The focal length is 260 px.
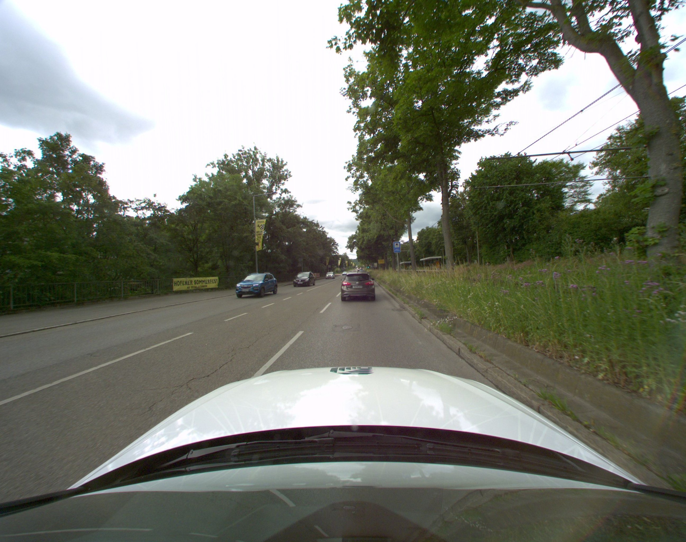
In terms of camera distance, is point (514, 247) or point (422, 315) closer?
point (422, 315)

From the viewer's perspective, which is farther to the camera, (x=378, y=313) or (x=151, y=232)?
(x=151, y=232)

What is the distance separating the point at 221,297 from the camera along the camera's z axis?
16133mm

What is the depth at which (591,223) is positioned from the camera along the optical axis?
1962 centimetres

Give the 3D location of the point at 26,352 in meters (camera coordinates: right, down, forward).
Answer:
(-6.36, 1.63, 5.08)

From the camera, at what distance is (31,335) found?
6.65 m

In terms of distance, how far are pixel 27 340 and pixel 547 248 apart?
31.6m

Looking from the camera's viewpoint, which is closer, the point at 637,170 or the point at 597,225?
the point at 637,170

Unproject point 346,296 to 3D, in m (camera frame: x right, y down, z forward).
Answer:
(-0.07, 1.29, 12.53)

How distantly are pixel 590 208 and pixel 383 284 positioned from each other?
20.6 m

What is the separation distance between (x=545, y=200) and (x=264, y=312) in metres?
28.7

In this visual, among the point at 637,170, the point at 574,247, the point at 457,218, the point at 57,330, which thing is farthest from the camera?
the point at 457,218

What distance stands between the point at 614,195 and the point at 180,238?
37.7 meters

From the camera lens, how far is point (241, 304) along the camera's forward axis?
1233 cm

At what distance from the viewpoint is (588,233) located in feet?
64.8

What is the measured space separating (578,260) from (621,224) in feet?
69.5

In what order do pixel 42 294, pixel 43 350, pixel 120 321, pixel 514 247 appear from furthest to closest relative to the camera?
pixel 514 247
pixel 42 294
pixel 120 321
pixel 43 350

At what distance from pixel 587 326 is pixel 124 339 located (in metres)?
8.50

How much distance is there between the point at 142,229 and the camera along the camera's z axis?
21421 mm

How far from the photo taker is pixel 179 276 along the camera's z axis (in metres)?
23.1

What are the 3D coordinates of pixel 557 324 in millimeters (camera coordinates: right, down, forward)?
(2661, 694, 3260)

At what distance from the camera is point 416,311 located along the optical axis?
7667 mm

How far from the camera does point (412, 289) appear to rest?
1104 cm
